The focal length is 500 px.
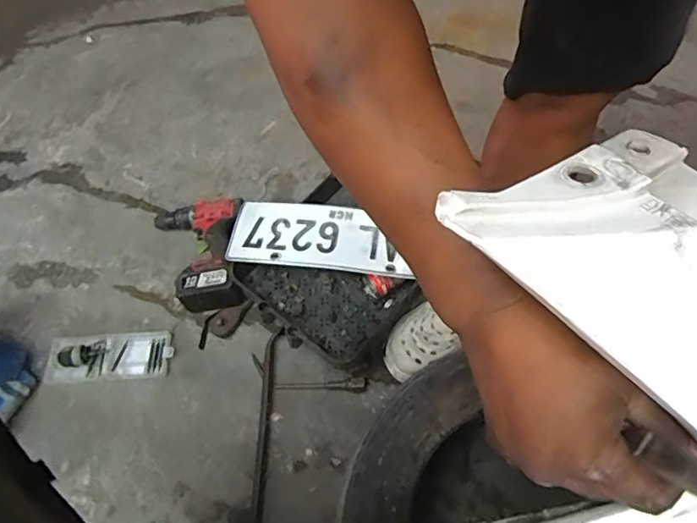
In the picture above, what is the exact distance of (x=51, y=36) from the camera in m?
1.41

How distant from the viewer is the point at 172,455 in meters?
0.85

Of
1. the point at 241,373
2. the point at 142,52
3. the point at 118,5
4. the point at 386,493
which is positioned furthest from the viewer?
the point at 118,5

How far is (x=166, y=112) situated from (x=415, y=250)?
1118 mm

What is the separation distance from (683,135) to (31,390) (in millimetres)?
1455

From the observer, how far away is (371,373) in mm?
893

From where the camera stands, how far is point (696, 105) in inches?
45.45

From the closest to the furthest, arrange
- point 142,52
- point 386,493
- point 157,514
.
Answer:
point 386,493
point 157,514
point 142,52

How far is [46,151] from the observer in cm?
118.2

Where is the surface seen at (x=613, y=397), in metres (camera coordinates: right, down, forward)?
(0.136, 0.069, 0.254)

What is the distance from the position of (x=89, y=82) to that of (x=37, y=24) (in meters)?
0.35

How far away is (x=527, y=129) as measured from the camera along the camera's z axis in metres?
0.63

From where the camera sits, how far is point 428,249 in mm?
289

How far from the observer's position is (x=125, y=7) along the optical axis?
1.44 meters

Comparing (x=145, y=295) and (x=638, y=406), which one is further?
(x=145, y=295)

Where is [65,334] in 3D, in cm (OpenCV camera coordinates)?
(-53.0, 13.7, 94.2)

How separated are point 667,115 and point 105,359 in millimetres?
1328

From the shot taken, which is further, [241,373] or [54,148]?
[54,148]

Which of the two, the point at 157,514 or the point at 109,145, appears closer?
the point at 157,514

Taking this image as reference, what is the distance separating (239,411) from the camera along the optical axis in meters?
0.88

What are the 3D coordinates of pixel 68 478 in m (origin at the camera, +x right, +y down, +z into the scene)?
(-0.462, 0.359, 0.831)

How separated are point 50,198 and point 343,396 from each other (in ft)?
2.56

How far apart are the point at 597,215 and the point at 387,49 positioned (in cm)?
13.9
